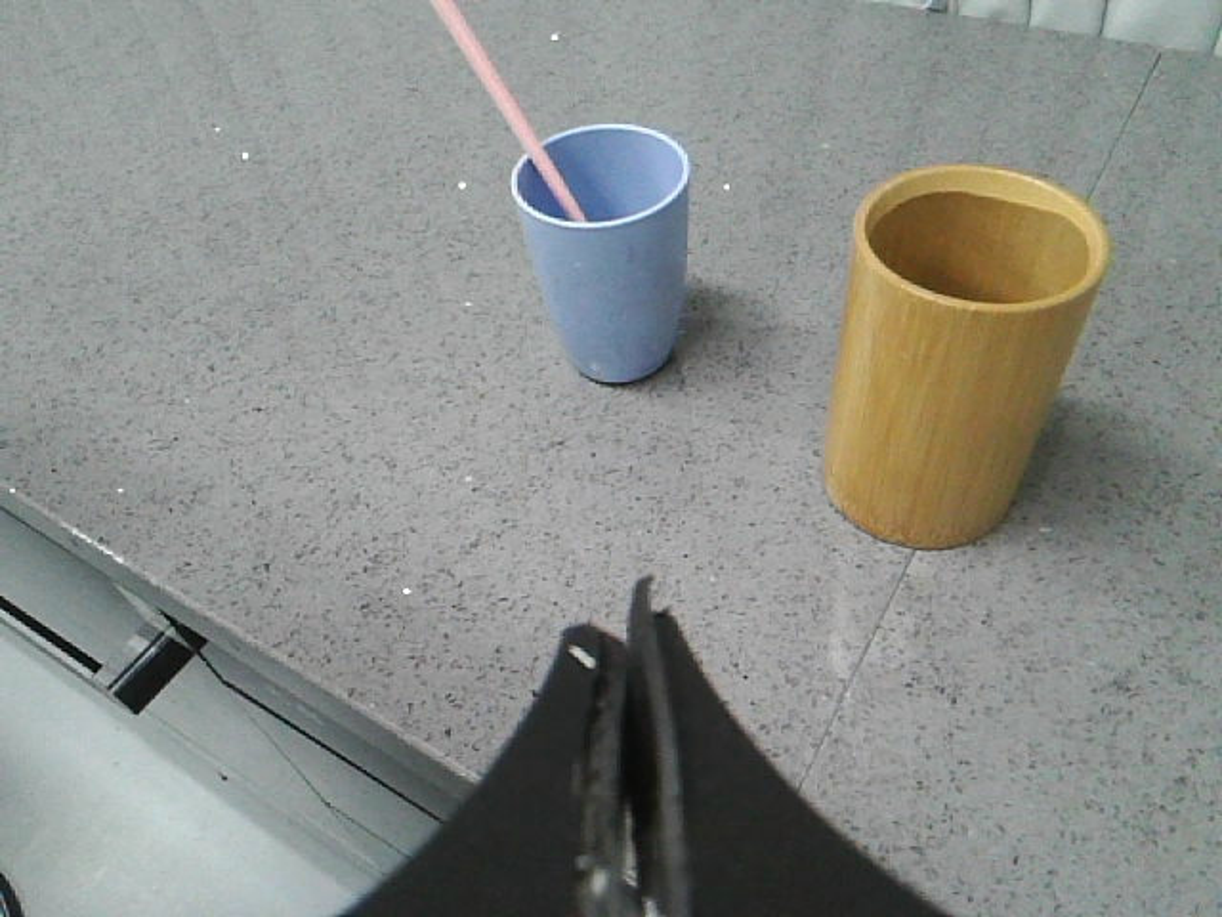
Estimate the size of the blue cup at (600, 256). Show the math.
Actual size ~ 12.0 cm
Edges: (600, 125), (600, 381)
Size in the image = 381 - 125 = 256 px
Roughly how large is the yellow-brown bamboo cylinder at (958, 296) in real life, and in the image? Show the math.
Actual size ~ 14.8 cm
Edges: (865, 529), (1009, 171)
Size in the image = sqrt((1009 - 865)**2 + (529 - 171)**2) = 386 px
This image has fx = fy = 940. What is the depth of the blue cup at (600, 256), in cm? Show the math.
Depth = focal length * actual size / size in the image = 940 * 12.0 / 256 = 44.1 cm
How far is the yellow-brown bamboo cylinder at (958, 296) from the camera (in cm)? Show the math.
Depth = focal length * actual size / size in the image = 940 * 14.8 / 386 = 36.0 cm
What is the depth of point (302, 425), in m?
0.477
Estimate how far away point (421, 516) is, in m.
0.429
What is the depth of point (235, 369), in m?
0.510
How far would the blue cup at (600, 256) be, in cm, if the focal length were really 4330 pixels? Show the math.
Depth = focal length * actual size / size in the image = 4330 * 12.0 / 256 = 203.0 cm
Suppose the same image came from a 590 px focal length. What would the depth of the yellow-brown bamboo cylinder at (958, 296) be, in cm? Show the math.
Depth = focal length * actual size / size in the image = 590 * 14.8 / 386 = 22.6 cm
